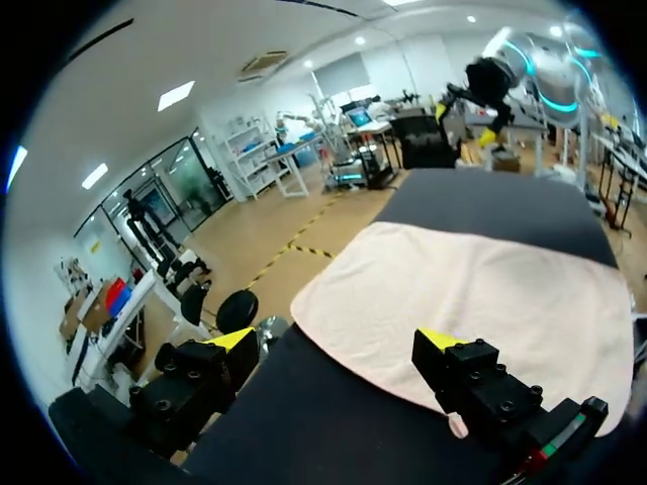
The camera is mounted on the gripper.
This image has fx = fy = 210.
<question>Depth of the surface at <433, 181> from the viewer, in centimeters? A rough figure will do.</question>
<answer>61</answer>
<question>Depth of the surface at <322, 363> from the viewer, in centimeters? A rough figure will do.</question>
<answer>30</answer>
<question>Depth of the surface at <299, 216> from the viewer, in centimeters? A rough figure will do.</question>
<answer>250</answer>
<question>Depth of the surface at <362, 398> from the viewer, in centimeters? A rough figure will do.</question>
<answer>24</answer>
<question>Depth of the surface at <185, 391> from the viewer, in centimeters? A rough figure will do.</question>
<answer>5</answer>
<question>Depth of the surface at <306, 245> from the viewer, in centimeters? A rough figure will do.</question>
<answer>198</answer>
